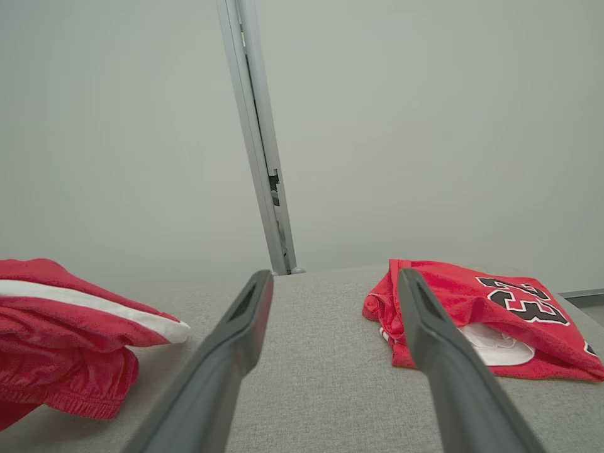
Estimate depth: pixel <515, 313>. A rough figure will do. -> approx. 30cm
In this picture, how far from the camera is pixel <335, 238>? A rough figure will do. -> approx. 81cm
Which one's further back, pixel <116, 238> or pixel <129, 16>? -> pixel <116, 238>
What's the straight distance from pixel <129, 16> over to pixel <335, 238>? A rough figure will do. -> approx. 63cm
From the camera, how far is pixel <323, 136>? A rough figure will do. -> approx. 73cm
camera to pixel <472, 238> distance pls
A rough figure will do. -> approx. 78cm
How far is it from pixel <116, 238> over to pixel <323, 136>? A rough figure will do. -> approx. 58cm
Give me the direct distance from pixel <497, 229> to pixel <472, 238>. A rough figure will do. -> approx. 7cm
